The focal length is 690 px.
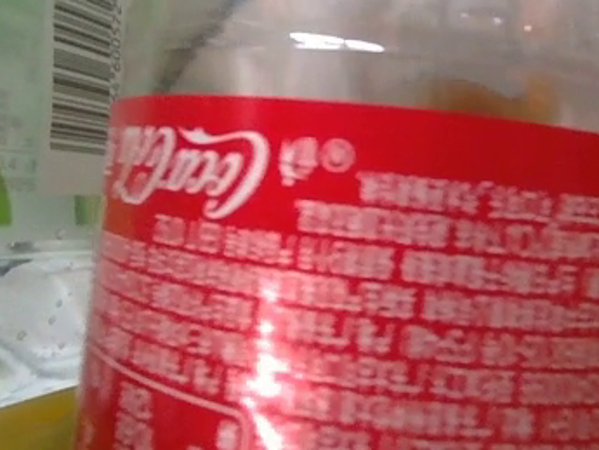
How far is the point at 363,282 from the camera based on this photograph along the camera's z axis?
0.169ft

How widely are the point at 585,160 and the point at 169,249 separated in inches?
1.36

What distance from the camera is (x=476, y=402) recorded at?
0.052m

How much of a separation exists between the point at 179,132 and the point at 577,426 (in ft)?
0.132

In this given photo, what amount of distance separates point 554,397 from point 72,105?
0.245 feet

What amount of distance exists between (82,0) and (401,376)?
2.98 inches

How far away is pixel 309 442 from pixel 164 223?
21 millimetres

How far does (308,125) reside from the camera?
53 mm

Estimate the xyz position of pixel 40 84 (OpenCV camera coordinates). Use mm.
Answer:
(-34, -19, 95)

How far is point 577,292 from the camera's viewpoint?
0.053 meters

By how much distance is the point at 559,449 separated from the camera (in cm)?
5.3

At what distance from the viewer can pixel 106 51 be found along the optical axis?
10.4 centimetres

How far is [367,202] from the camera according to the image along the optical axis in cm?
5.2

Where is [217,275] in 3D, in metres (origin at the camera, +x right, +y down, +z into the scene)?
(-0.006, 0.004, 0.055)

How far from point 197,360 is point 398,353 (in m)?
0.016

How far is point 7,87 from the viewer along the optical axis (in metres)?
0.092

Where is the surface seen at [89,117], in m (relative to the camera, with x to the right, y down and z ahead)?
(-0.030, -0.015, 0.101)

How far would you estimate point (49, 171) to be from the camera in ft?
0.311
